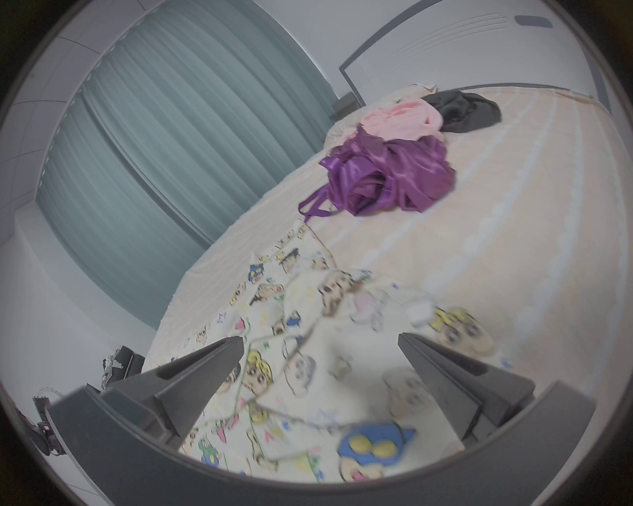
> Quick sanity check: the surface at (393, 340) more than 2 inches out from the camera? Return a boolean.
True
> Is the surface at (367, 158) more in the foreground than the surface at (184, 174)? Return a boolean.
True
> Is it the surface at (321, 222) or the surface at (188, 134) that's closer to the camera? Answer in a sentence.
The surface at (321, 222) is nearer the lens.
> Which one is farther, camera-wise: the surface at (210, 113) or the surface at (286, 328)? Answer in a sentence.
I'd go with the surface at (210, 113).
